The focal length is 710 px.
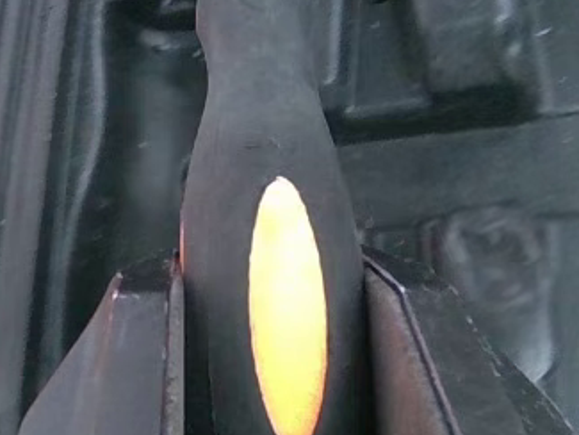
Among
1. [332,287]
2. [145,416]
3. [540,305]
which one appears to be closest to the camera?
[145,416]

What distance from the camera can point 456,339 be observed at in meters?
0.069

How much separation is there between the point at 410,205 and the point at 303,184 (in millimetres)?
49

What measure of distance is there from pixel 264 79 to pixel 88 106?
56 millimetres

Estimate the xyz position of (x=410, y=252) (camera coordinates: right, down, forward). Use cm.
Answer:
(2.0, 0.6, 12.3)

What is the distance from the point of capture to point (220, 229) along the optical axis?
8.0 centimetres

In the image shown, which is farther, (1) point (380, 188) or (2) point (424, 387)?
(1) point (380, 188)

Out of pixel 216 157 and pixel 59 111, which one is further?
pixel 59 111

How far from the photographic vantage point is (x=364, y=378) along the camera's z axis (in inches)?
3.08

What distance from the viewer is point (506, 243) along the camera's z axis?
112 millimetres

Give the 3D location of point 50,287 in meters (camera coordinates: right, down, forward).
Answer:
(-0.042, 0.012, 0.121)

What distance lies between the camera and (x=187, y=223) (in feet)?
0.275

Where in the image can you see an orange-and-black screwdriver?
[266,214]

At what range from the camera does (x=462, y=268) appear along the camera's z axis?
4.36 inches

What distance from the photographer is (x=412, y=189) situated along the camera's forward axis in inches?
5.06

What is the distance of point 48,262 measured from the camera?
121 mm

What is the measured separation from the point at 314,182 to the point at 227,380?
25mm
